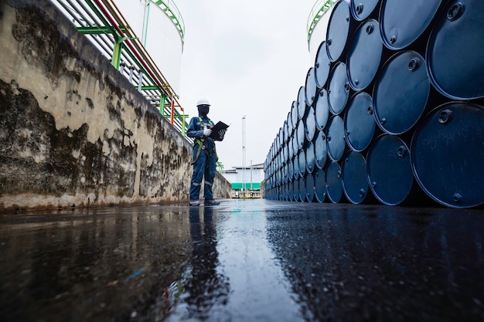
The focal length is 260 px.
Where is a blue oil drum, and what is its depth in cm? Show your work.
Location: (401, 93)
Opposite edges: (391, 133), (411, 51)
Span in the image = sqrt((411 - 391)^2 + (133 - 51)^2) = 84 px
Physical span: about 64.7 cm
Distance from the camera = focal length * physical span / span in the image = 260 * 64.7 / 84 = 200.3 cm
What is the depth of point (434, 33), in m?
1.735
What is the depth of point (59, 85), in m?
2.033
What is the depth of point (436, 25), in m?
1.720
